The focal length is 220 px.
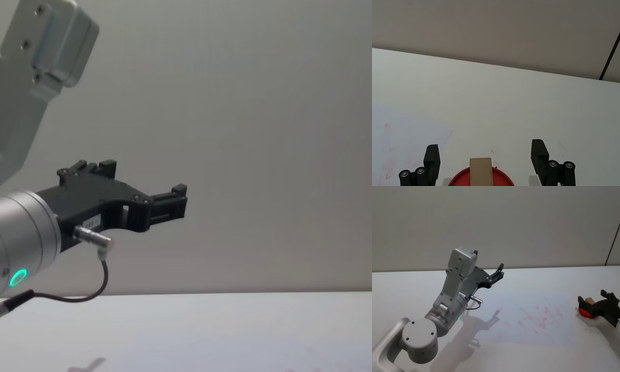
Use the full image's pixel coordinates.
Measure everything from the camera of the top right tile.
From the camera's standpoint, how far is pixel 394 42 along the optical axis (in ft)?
1.242

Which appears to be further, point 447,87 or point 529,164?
point 447,87

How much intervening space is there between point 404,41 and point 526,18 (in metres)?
0.212

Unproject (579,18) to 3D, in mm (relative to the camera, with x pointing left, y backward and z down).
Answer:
(-111, -302, -99)

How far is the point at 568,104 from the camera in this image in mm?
312

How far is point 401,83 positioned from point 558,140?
0.232 meters

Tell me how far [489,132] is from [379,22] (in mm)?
267

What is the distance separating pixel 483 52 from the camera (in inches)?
14.27

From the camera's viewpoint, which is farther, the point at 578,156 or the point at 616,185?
the point at 578,156

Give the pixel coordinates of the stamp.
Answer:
[482,175]

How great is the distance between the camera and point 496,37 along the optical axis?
0.340 meters

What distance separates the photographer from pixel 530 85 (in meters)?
0.335

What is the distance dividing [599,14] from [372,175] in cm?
32.9

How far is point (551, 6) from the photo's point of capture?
0.974ft

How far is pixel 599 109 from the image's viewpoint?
1.017ft

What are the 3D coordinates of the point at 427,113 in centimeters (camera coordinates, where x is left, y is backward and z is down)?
(8.9, -28.3, 2.7)

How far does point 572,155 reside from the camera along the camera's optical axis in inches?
10.12
